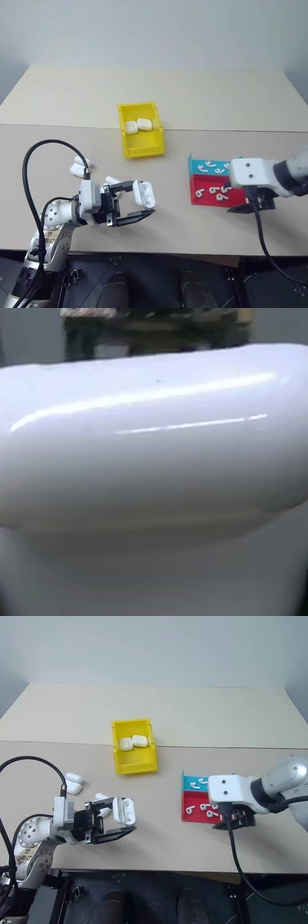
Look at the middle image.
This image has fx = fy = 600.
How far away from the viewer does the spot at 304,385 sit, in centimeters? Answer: approximately 7.3 centimeters
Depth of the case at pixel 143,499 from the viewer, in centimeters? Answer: approximately 7.1 centimeters
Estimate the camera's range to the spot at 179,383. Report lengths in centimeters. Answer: approximately 7.3 centimeters
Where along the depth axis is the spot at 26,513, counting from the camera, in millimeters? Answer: approximately 71 millimeters
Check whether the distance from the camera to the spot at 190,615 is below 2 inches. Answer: no
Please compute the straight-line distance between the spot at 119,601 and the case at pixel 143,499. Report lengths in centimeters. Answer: approximately 2.1 centimeters
